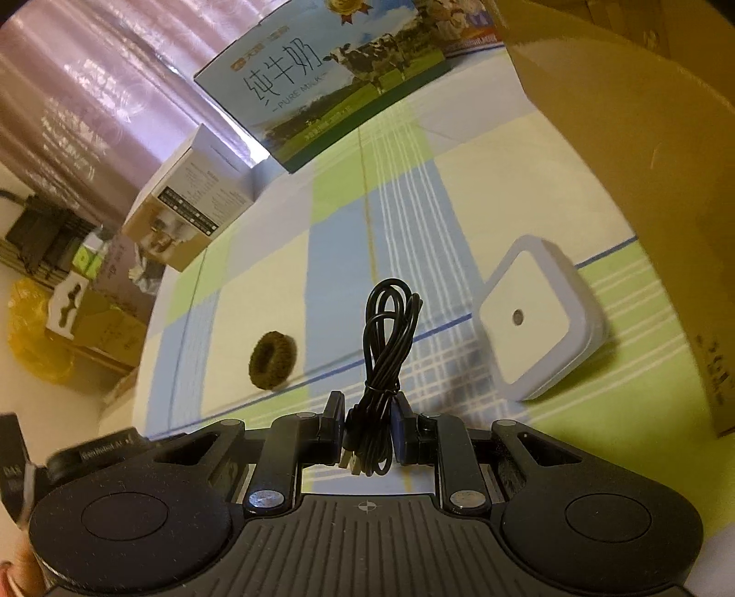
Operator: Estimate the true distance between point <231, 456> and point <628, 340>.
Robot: roughly 0.185 m
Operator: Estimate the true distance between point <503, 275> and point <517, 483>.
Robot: roughly 0.117 m
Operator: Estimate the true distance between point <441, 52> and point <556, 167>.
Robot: roughly 0.268 m
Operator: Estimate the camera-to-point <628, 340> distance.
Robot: roughly 0.143 m
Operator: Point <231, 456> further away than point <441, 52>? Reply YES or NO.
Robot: NO
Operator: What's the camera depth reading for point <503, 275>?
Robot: roughly 0.161 m
